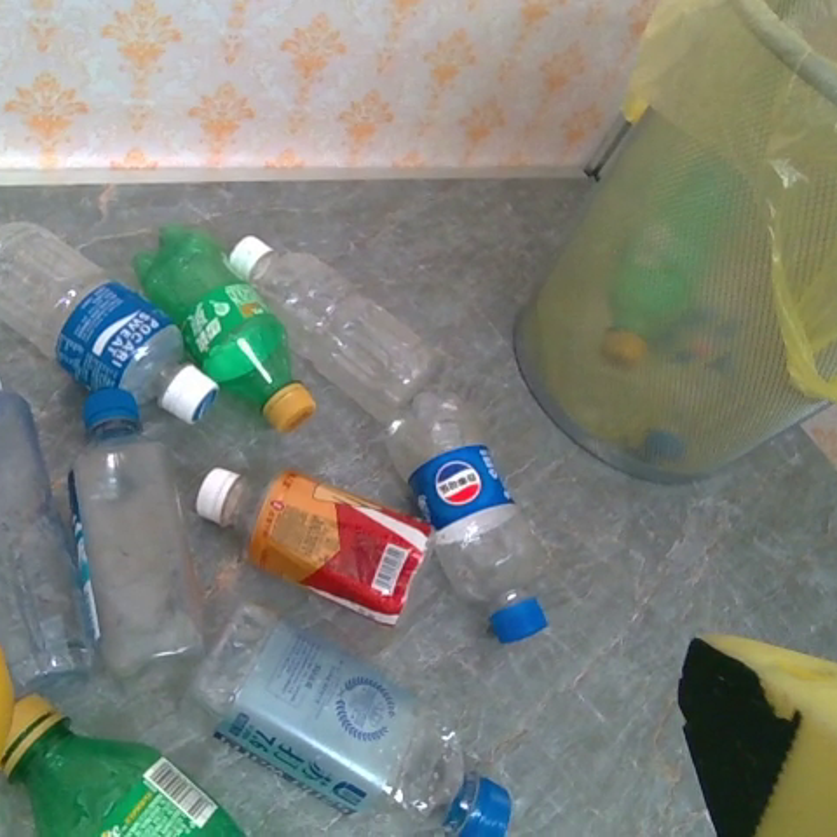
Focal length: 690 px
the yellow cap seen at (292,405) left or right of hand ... Left.
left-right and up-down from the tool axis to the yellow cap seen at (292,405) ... Left 3.0 cm; down 10.3 cm.
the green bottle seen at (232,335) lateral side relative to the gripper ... Left.
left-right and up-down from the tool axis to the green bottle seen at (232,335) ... Left 6.7 cm; down 6.6 cm.
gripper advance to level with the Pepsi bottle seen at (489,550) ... 25.4 cm.
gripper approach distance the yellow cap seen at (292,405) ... 31.3 cm.
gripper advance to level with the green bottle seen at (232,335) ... 33.4 cm.
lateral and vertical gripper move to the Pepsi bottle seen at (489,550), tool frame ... Right 8.5 cm; down 16.7 cm.
